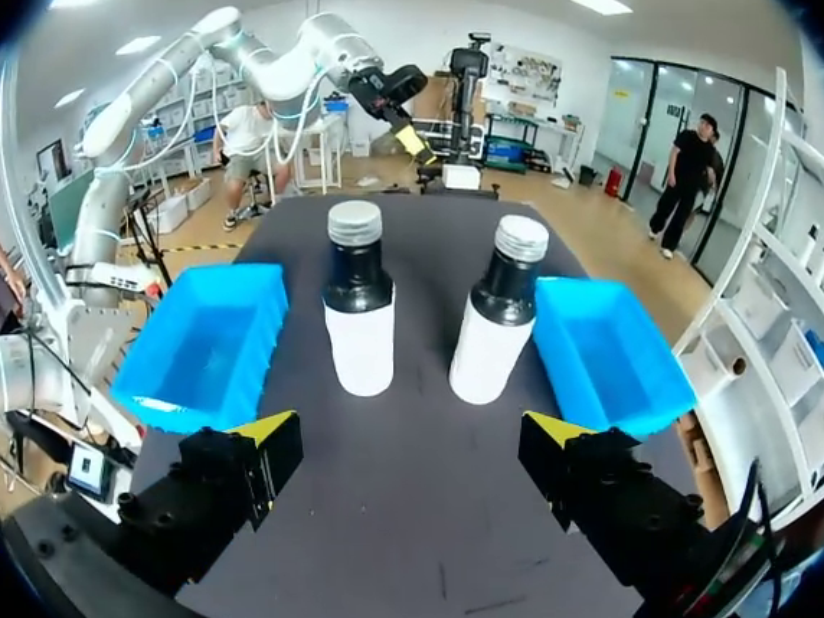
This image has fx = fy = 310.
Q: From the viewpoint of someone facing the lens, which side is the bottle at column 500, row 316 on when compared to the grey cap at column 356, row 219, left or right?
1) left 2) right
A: 1
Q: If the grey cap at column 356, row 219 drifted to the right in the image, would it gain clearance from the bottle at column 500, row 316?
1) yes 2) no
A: 2
